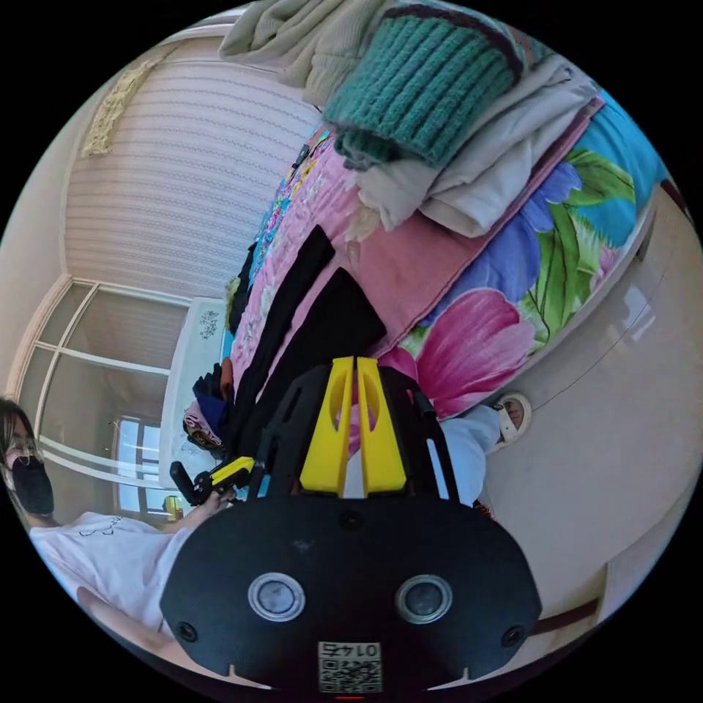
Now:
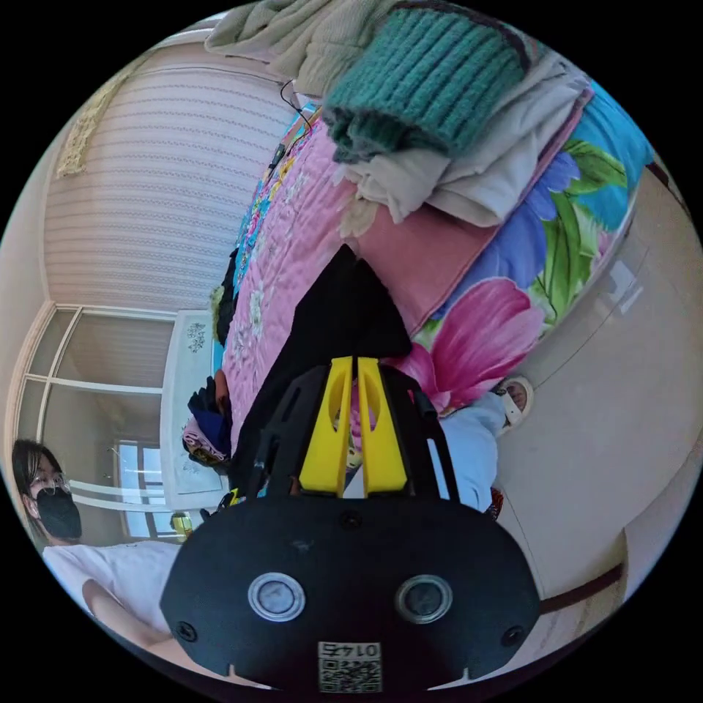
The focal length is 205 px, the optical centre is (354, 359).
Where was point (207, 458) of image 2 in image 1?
[205, 442]
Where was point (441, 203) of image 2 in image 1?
[431, 213]
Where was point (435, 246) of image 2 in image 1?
[427, 255]
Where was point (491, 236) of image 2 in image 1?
[481, 246]
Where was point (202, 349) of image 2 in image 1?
[213, 336]
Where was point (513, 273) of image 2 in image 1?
[504, 285]
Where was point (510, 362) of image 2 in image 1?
[496, 377]
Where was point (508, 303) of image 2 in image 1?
[496, 316]
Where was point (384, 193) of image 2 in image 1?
[376, 202]
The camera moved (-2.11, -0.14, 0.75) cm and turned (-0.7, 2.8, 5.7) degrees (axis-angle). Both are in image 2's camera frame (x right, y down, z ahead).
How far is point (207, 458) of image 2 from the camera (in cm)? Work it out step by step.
Match in image 1: (205, 442)
Lens distortion: too large to triangulate
Estimated depth ≈ 77.7 cm
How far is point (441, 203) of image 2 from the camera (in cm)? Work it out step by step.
Match in image 1: (431, 213)
Lens distortion: too large to triangulate
Estimated depth ≈ 11.2 cm
